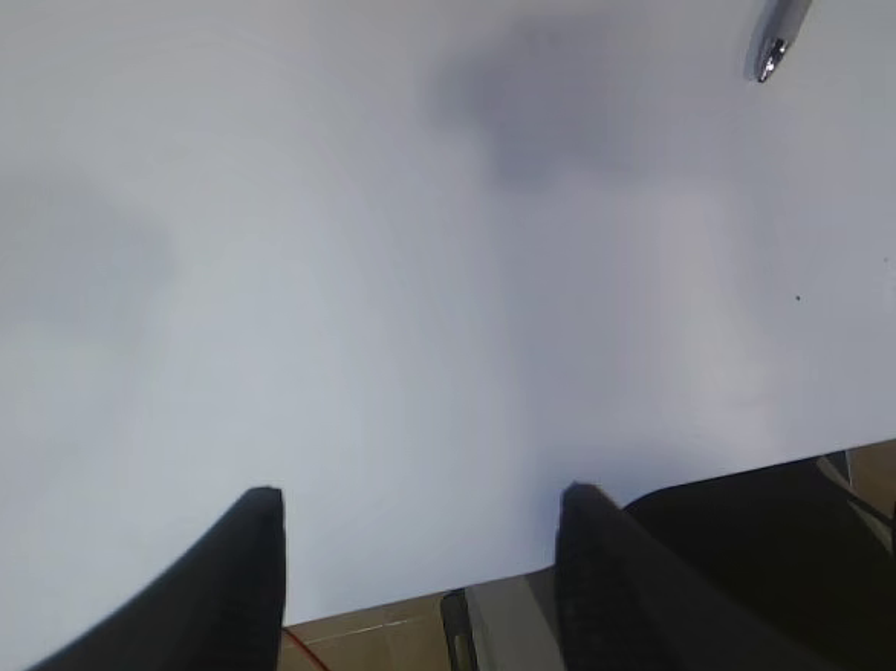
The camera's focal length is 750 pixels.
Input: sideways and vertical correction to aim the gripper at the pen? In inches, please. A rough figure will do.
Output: 6 inches to the right; 3 inches up
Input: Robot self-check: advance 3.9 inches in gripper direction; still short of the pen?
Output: yes
